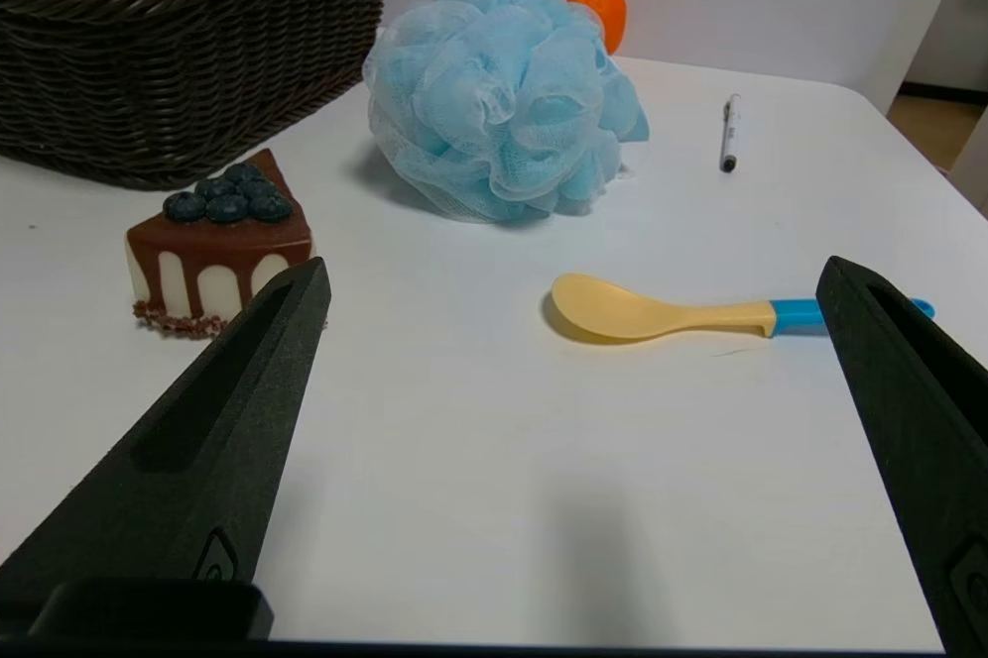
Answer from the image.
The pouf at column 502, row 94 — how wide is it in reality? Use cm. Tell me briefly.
In reality, the pouf at column 502, row 94 is 13.5cm wide.
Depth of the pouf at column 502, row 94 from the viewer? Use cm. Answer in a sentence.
The distance between the lens and the pouf at column 502, row 94 is 29.1cm.
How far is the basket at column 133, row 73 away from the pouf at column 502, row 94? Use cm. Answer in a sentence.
Measured in 3D, the distance from the basket at column 133, row 73 to the pouf at column 502, row 94 is 16.6cm.
